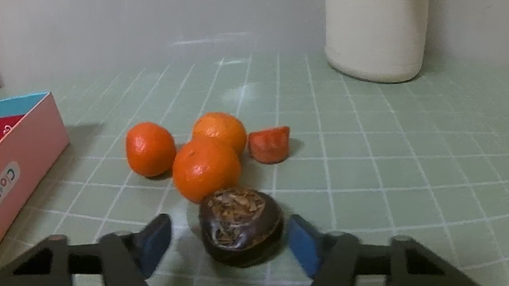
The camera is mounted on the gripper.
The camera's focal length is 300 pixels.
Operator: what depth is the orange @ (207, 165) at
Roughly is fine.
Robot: about 7 inches
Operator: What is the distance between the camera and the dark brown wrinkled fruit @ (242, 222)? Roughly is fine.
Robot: about 6 inches
